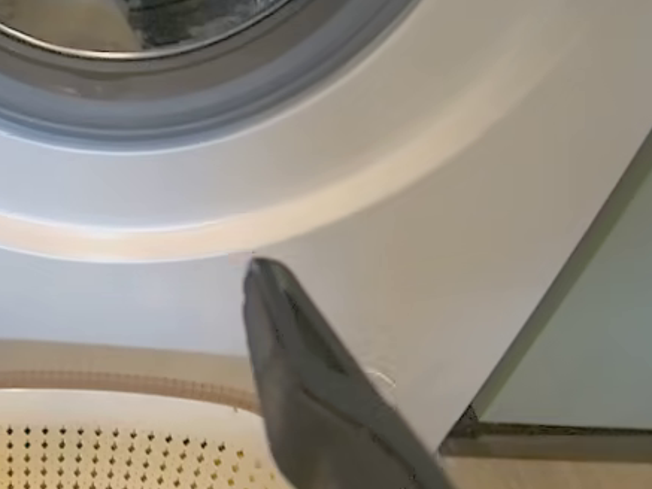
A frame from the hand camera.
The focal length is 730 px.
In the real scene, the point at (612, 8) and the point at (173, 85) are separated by 21.9 cm, point to point.
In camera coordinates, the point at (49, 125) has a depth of 39.3 cm.
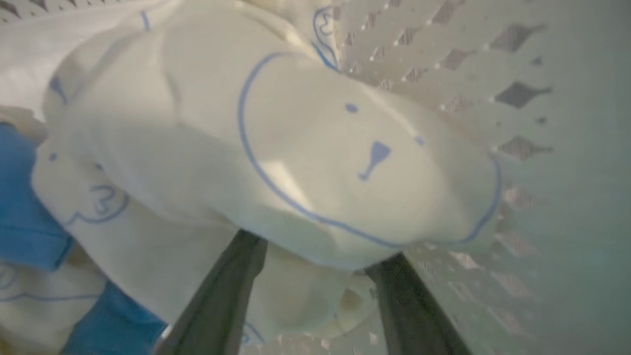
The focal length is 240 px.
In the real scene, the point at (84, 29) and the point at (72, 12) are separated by 0.8 cm, point to point.
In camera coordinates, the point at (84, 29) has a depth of 10.7 cm.
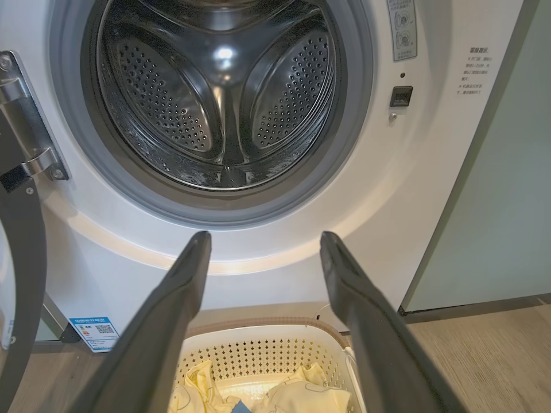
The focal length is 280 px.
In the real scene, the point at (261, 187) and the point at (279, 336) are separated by 25.8 cm, point to point.
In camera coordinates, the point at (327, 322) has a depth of 53.9 cm.
